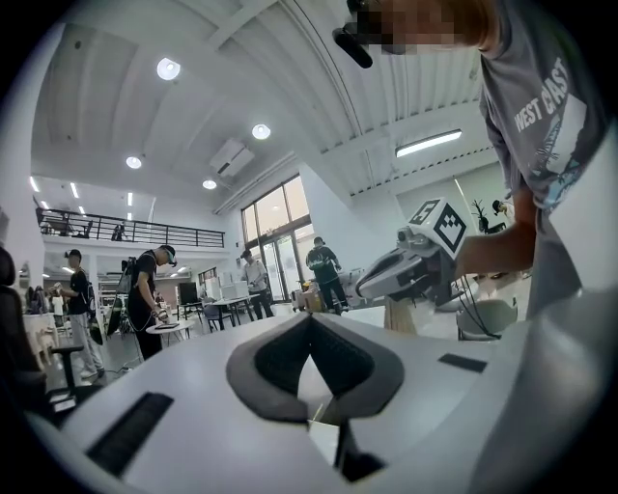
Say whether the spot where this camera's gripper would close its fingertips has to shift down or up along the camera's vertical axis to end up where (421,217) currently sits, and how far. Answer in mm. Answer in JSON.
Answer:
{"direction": "up", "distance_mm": 96}

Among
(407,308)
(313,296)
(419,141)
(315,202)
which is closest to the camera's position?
(419,141)

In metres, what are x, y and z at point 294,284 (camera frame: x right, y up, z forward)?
(-0.418, -1.373, 4.813)

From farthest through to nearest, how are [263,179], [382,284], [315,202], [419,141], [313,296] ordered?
1. [263,179]
2. [315,202]
3. [313,296]
4. [419,141]
5. [382,284]

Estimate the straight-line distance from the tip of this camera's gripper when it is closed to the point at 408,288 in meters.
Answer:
0.162

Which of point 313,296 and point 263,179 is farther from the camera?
point 263,179

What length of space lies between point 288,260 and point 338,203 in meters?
2.552

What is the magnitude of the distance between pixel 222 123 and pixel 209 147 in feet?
3.402

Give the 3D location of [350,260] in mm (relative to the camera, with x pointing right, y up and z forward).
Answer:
(1095, -422, 3645)

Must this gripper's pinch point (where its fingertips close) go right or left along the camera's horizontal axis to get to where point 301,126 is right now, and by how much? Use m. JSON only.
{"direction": "left", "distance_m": 0.072}

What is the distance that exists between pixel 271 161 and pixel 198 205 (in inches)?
150.47

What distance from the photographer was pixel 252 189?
5303 mm

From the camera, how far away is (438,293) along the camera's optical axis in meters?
0.177

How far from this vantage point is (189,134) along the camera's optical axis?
3.000 metres

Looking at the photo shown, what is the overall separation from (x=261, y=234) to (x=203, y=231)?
2596mm

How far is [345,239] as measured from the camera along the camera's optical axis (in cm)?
372.9

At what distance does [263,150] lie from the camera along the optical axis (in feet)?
14.537

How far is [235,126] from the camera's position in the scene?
10.867ft

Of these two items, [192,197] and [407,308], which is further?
[192,197]

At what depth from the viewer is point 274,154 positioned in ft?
14.532

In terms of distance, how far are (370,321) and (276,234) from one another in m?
4.641

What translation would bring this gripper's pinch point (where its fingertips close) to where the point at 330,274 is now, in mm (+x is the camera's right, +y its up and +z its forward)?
(450, -554, 2695)

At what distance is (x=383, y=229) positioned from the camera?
3306mm

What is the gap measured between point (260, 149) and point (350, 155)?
151.44 inches

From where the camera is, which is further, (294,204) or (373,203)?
(294,204)

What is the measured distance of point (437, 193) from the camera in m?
2.784

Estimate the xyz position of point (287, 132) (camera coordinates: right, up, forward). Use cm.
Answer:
(-20.9, 116.0, 129.8)
